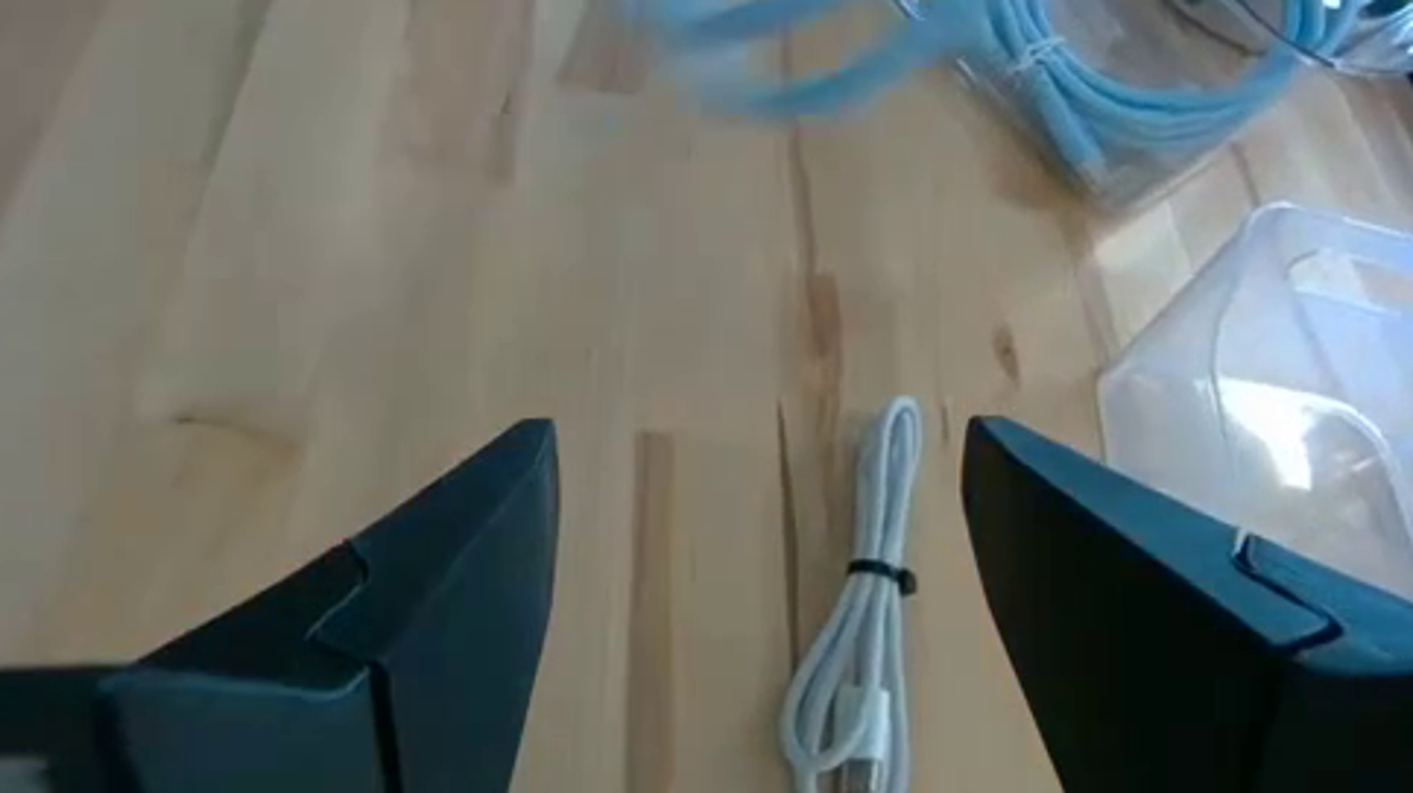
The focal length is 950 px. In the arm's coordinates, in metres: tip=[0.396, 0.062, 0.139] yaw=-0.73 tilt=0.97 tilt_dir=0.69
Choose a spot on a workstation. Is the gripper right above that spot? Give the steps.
Workstation: pixel (267, 191)
Spot straight below the gripper: (610, 719)
Error right in the image ~ -0.112 m
Error up in the image ~ 0.141 m
Image right, in the arm's axes = (cos(yaw), sin(yaw)) = (cos(-0.73), sin(-0.73)) = (0.745, -0.667)
Image up, in the arm's axes = (-sin(yaw), cos(yaw)) = (0.667, 0.745)
Move = error right * image right + error up * image up = -0.112 * (0.745, -0.667) + 0.141 * (0.667, 0.745) = (0.011, 0.180) m
Target = tip + move = (0.396, 0.062) + (0.011, 0.180) = (0.407, 0.242) m
Distance to move = sqrt(0.011**2 + 0.180**2) = 0.180 m
Lined up (within 0.02 m)? 0.180 >= 0.02, so no
